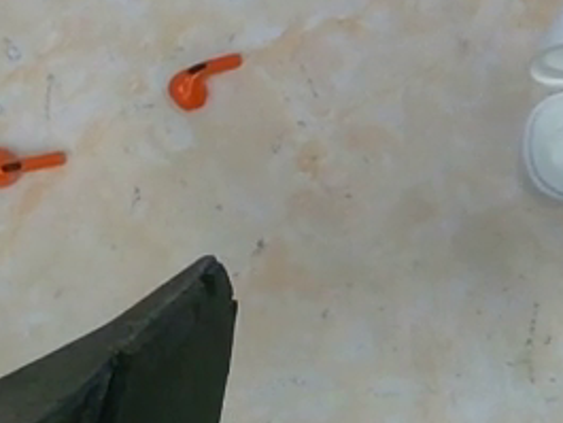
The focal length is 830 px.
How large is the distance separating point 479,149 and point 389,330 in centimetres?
8.4

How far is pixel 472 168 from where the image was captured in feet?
1.120

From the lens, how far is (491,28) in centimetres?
34.8

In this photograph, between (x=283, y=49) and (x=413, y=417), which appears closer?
(x=413, y=417)

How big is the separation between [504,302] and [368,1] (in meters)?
0.140

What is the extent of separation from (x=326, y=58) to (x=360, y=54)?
0.048 ft

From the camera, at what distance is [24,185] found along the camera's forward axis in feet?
1.154

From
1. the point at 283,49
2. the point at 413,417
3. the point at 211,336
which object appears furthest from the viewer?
the point at 283,49

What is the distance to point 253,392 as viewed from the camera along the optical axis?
0.336 metres

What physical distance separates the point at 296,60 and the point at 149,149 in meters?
0.071

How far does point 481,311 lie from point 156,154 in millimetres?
148

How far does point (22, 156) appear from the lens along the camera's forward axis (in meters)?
0.353

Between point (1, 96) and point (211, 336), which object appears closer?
point (211, 336)

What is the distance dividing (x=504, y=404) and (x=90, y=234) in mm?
180

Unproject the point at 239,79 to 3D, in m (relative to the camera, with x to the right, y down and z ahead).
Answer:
(-0.017, -0.055, 0.352)

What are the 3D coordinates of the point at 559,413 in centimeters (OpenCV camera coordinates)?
(11.3, 8.2, 32.7)

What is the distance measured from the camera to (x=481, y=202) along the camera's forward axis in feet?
1.114

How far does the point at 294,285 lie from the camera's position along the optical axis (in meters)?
0.340

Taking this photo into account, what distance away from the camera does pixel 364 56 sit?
35.0 centimetres

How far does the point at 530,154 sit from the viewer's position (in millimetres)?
139

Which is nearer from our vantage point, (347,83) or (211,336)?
(211,336)

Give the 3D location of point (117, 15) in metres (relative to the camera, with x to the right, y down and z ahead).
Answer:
(-0.067, -0.082, 0.358)

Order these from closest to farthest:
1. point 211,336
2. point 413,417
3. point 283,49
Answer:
1. point 211,336
2. point 413,417
3. point 283,49
